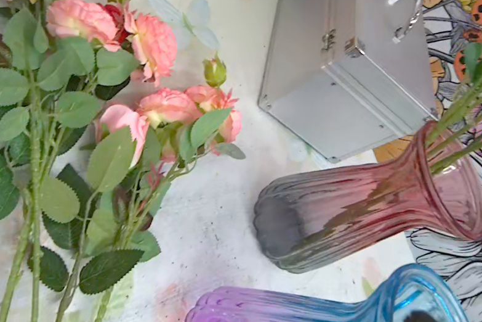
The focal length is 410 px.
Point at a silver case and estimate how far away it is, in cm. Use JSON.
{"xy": [346, 84], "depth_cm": 50.5}
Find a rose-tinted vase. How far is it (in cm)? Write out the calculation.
Location: (321, 213)
Edges: (254, 218), (477, 176)
Apparent size = √((477 − 254)² + (218 − 176)²) = 227 px
Actual size ≈ 22.6 cm
Distance from the camera = focal length × actual size ÷ apparent size = 410 × 22.6 ÷ 227 = 40.8 cm
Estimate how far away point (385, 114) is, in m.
0.525
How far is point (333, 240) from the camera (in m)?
0.427
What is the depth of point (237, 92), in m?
0.563
